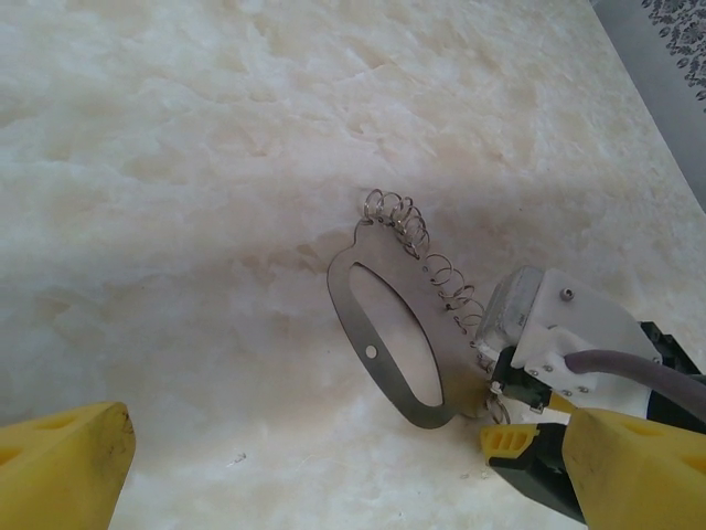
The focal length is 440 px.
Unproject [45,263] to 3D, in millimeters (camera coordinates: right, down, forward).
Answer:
(-138, -2, 198)

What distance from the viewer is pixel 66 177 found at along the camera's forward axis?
0.217m

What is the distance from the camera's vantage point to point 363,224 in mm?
294

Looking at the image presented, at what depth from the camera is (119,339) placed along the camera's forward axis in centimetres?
20.1

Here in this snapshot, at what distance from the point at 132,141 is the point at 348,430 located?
199 mm

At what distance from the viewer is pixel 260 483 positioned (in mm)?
206

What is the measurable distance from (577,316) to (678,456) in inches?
4.72

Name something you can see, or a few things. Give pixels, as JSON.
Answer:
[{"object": "keyring", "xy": [351, 315]}]

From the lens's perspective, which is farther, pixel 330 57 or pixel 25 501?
pixel 330 57

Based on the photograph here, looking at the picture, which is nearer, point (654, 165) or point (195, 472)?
point (195, 472)

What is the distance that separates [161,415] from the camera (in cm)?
19.7

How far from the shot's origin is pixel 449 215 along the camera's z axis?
0.338 metres

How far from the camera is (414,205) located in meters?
0.324

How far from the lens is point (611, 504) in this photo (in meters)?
0.079

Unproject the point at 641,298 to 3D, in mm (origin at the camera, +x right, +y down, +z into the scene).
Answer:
(293, 30, 425)

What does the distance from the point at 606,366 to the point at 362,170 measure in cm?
20.4

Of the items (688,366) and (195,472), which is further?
(688,366)

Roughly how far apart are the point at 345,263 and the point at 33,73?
200 mm
